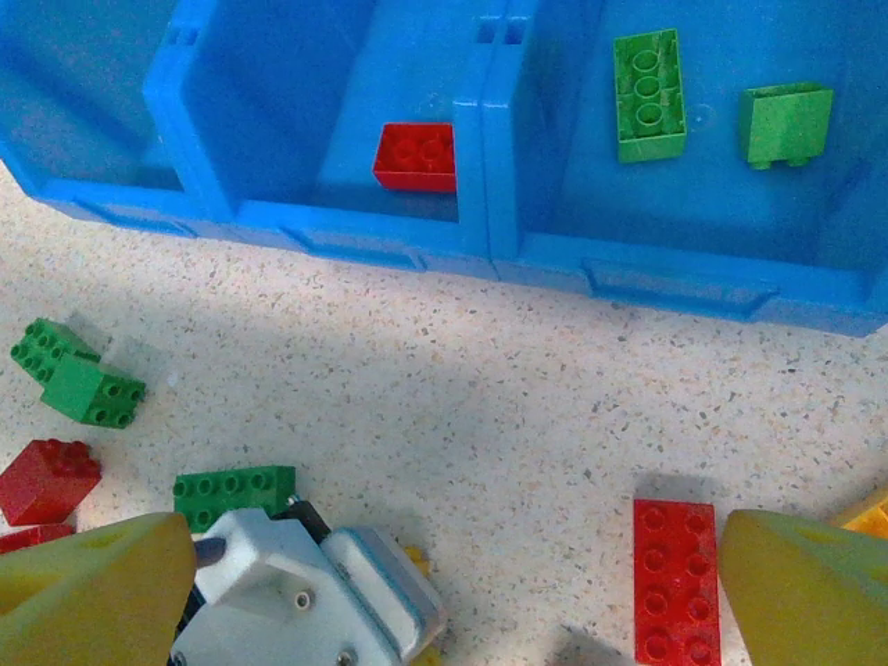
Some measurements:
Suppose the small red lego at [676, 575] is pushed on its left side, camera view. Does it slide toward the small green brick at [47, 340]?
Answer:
no
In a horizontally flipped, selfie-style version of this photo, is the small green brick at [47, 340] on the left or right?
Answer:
right
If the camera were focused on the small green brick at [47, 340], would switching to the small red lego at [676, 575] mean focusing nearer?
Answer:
yes
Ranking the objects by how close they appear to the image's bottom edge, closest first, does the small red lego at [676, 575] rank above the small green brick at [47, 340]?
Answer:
yes
